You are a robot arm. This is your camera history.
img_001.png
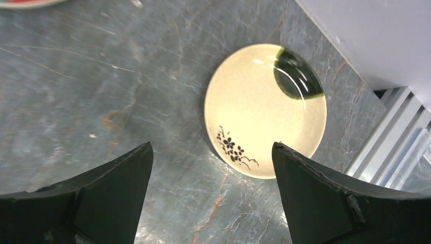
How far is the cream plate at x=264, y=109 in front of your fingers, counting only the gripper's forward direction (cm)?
9.6 cm
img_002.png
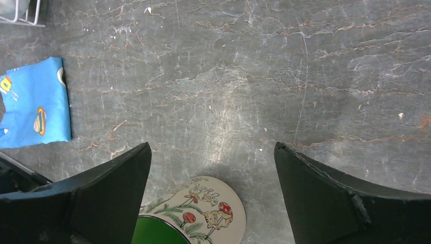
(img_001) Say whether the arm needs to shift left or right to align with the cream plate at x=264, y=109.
Right
